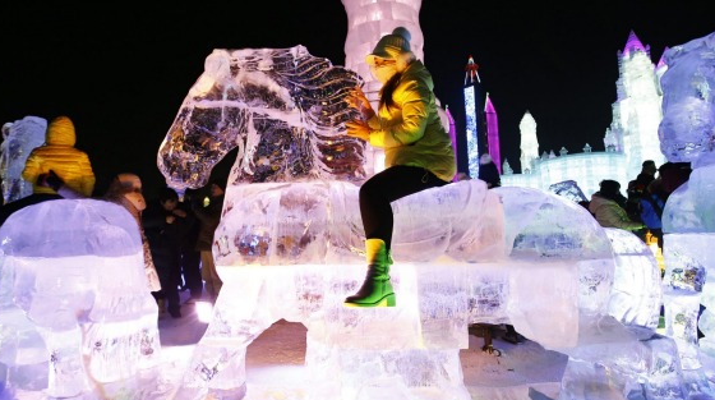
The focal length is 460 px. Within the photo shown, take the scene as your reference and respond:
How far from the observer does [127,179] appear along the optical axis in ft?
15.0

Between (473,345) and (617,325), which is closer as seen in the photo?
(617,325)

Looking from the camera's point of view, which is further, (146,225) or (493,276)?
(146,225)

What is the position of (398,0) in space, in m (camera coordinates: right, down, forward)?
(0.45, -2.14, 4.92)

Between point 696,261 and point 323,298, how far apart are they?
2.59 meters

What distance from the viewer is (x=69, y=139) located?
11.5ft

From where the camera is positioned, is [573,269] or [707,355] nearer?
[573,269]

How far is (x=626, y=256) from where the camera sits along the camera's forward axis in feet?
8.71

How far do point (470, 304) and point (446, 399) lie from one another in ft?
1.52

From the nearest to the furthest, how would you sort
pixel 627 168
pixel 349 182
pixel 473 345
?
pixel 349 182
pixel 473 345
pixel 627 168

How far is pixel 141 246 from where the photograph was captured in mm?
2950

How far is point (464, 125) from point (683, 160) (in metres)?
22.1

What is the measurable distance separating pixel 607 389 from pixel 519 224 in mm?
1129

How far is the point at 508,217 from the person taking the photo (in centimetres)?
234

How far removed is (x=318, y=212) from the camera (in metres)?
2.29

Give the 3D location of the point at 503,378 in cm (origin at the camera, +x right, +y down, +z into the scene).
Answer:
(102, 125, 319)

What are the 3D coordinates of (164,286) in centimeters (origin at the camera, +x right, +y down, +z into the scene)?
(-252, 113, 596)

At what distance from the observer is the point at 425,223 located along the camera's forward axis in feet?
7.50

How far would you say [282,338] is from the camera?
4.78 m

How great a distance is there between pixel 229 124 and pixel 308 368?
1.45 meters

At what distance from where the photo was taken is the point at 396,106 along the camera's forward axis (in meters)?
2.44

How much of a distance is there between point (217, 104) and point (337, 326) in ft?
4.37

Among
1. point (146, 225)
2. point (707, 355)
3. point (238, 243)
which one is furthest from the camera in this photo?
point (146, 225)
